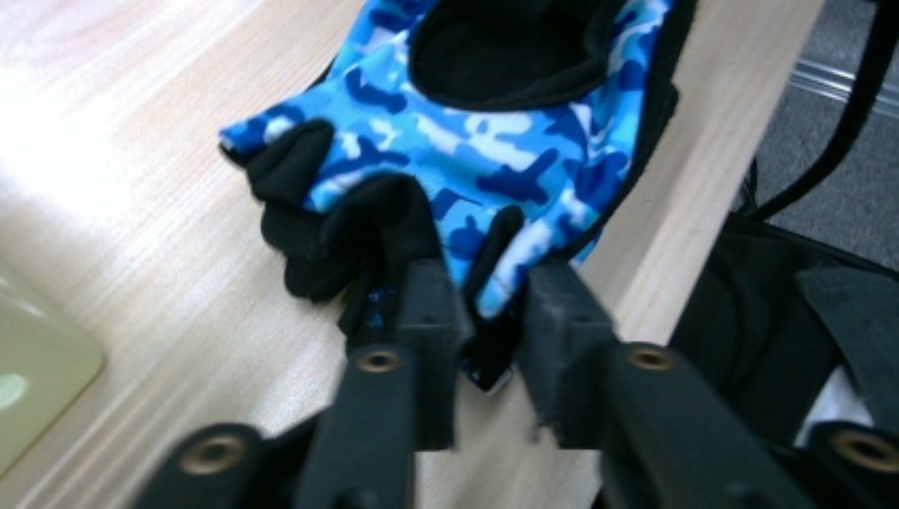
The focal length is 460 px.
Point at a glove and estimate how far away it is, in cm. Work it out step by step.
Location: (503, 107)
Endpoints: (232, 159), (647, 159)
Size in pixels = 647 - 232 = 415 px
Actual size ~ 8.3 cm
Distance = focal length * actual size / size in pixels = 460 * 8.3 / 415 = 9.2 cm
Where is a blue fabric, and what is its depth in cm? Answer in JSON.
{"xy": [535, 160], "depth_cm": 8.5}
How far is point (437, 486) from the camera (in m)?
0.107
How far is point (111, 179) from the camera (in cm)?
15.2
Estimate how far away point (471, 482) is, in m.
0.107
